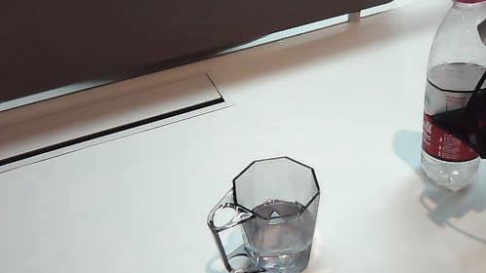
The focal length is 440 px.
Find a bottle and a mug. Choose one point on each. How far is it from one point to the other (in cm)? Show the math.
Bottle: pixel (460, 58), depth ~ 42.8 cm
Mug: pixel (273, 199), depth ~ 44.9 cm
Offset in the image plane ~ 22.6 cm
Depth offset = 44.9 - 42.8 = 2.1 cm
Distance = sqrt(offset in the image plane**2 + depth offset**2) = sqrt(22.6**2 + 2.1**2) = 22.7 cm
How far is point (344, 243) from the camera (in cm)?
47.5
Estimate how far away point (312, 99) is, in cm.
67.2
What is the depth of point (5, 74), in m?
0.640
